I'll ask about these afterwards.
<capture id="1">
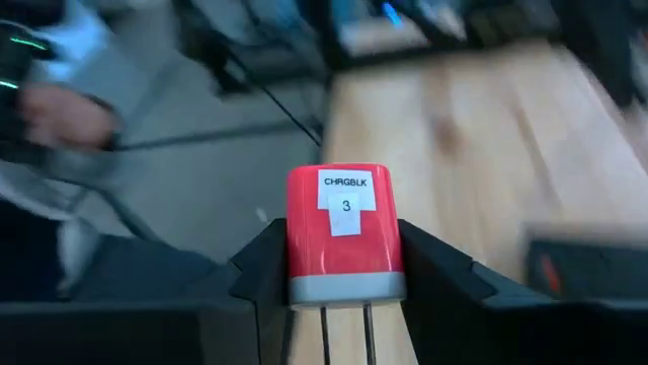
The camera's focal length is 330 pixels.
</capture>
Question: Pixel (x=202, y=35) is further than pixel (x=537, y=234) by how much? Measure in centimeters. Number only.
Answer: 26.7

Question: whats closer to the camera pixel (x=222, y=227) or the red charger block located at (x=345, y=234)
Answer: red charger block located at (x=345, y=234)

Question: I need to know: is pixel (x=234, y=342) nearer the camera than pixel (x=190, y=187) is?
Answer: Yes

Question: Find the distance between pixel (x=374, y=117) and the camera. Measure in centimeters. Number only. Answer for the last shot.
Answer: 55.1

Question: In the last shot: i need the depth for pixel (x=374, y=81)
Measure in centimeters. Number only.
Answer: 61.8

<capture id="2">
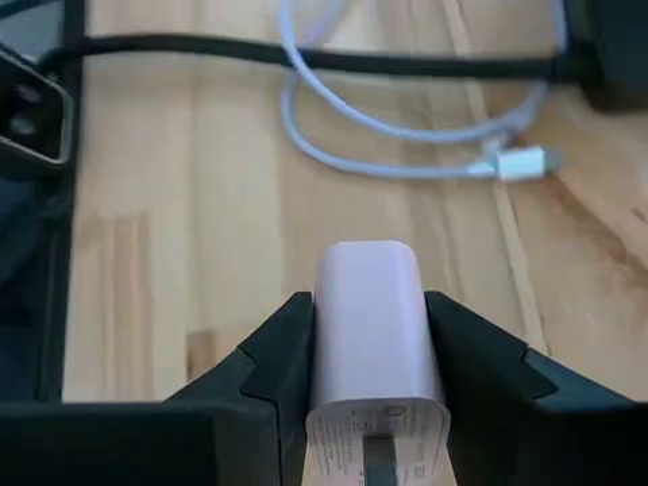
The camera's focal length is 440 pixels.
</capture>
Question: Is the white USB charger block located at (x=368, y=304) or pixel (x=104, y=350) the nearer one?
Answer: white USB charger block located at (x=368, y=304)

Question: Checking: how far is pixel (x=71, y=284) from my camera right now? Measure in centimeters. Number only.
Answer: 21.8

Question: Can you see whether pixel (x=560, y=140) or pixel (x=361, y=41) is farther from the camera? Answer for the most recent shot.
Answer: pixel (x=361, y=41)

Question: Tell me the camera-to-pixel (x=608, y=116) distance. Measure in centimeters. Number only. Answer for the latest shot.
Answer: 16.5

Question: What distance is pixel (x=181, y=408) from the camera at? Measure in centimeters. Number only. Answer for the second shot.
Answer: 3.6

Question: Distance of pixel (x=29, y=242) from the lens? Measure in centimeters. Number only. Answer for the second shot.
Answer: 23.7

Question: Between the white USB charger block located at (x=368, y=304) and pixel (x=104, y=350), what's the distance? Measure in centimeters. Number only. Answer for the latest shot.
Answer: 15.6

